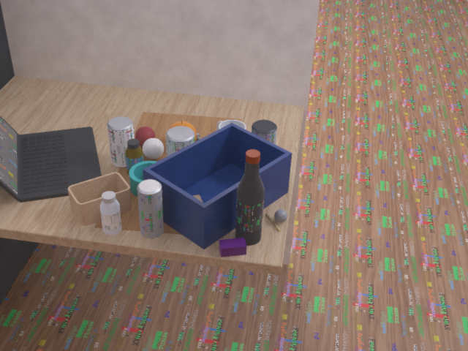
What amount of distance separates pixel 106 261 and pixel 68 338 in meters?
0.368

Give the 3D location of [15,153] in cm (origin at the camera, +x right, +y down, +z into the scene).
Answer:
(-57.5, -5.9, 162.9)

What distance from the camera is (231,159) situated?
1.652m

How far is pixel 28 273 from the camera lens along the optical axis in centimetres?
225.4

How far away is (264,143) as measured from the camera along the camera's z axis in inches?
60.43

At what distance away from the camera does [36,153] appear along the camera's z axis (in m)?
1.655

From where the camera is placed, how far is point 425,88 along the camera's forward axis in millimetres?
3545

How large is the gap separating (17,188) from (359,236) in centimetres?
142.4

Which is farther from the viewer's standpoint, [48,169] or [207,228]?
[48,169]

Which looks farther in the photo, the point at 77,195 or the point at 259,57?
the point at 259,57

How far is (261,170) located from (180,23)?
0.642 m

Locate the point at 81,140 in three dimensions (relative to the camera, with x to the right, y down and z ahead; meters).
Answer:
(-0.422, -0.096, 1.712)

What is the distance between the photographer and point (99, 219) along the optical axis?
145.0 centimetres

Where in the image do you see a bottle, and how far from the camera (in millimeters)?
[110, 213], 1380 millimeters

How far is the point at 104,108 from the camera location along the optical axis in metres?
1.884

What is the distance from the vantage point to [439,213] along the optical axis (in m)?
2.614
